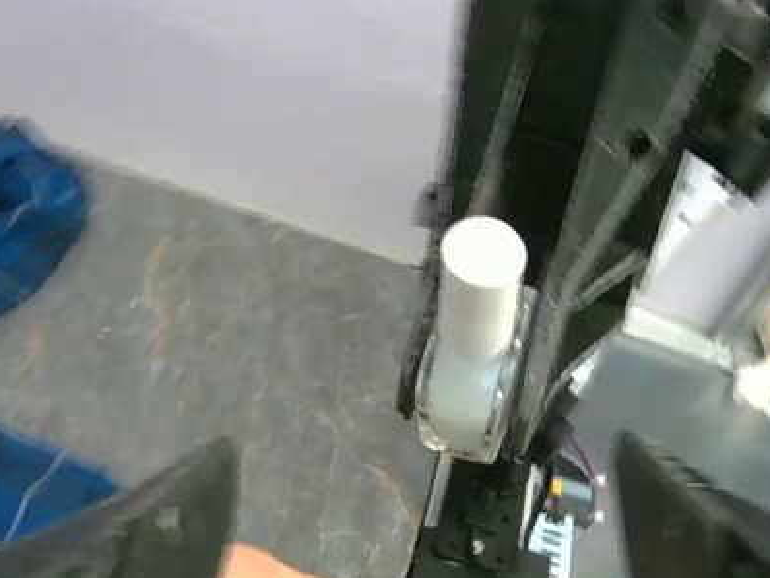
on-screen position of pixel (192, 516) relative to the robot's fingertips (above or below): below
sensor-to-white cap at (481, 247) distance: 14.7cm
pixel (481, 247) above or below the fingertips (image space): above
